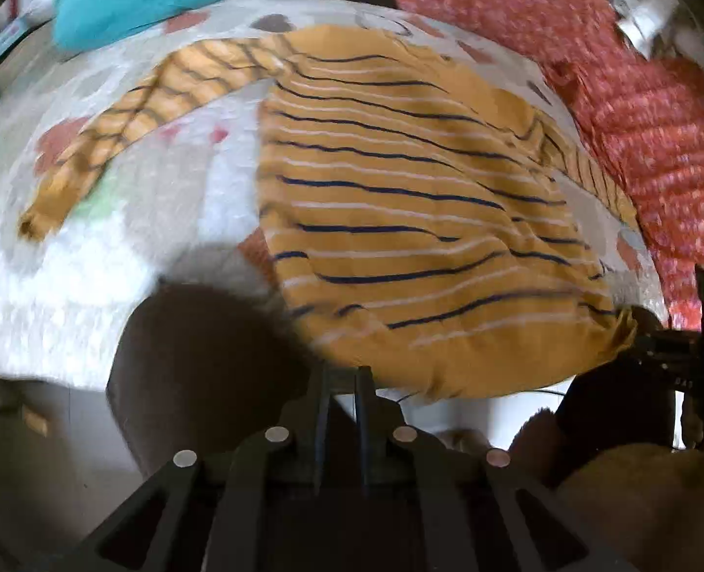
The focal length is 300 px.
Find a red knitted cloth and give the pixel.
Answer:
[639, 114]

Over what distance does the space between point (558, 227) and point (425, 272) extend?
17.6 cm

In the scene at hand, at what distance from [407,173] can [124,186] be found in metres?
0.252

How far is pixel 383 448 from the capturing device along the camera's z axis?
2.85 inches

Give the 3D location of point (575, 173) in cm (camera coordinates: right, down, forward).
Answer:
(39.3, -20.2, 39.3)

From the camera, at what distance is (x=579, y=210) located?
0.354m

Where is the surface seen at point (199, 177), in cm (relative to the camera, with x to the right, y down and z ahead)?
(-12.8, -9.3, 22.0)

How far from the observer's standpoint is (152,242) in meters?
0.206

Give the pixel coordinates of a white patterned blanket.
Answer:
(77, 272)

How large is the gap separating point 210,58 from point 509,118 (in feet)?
1.366

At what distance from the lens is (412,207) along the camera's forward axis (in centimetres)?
24.0

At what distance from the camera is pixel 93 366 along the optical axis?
0.201 meters

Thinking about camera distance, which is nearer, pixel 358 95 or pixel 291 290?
pixel 291 290

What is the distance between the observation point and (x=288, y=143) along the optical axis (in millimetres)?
238

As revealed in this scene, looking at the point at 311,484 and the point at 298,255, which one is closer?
the point at 311,484

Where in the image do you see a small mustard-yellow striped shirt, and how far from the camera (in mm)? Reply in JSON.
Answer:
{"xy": [394, 203], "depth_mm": 239}

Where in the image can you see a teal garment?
(135, 3)

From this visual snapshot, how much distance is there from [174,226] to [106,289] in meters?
0.082

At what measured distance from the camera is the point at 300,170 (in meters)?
0.232

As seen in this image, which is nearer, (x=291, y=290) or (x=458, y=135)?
(x=291, y=290)

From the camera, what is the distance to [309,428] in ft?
0.261
